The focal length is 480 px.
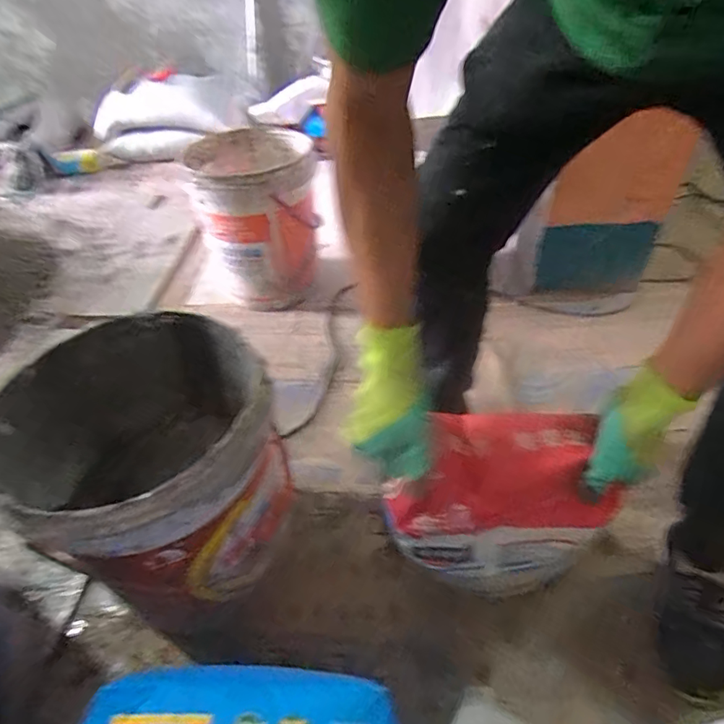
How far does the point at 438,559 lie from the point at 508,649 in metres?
0.18

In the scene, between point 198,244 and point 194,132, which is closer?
point 198,244

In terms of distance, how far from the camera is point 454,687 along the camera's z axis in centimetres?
60.2

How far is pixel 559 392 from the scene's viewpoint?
1.00 metres

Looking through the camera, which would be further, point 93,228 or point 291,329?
point 93,228

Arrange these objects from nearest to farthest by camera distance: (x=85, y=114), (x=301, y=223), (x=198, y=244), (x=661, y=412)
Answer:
(x=661, y=412), (x=301, y=223), (x=198, y=244), (x=85, y=114)

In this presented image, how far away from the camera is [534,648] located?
24.08 inches

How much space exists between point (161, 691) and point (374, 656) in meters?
0.29

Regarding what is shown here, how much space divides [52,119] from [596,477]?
2184 millimetres

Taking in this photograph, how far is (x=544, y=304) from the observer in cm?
112.5

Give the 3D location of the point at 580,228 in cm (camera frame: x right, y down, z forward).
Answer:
(50.7, -30.9, 110.4)

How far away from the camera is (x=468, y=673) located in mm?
613

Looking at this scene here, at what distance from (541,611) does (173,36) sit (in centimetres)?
220.9

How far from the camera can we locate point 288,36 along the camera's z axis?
5.669ft

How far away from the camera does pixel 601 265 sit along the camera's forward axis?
3.658 feet

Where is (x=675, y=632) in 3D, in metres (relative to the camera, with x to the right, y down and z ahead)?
(0.410, 0.354, 0.622)

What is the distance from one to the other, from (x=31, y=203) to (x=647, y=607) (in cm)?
187.4

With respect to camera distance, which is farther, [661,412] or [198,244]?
[198,244]

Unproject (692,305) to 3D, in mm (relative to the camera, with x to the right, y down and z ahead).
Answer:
(268, -46, 386)

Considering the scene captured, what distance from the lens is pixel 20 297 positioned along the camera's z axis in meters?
1.24

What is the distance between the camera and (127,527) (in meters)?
0.44

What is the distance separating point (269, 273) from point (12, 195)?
107.4cm

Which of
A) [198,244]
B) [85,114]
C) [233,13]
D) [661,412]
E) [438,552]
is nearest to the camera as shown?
[661,412]
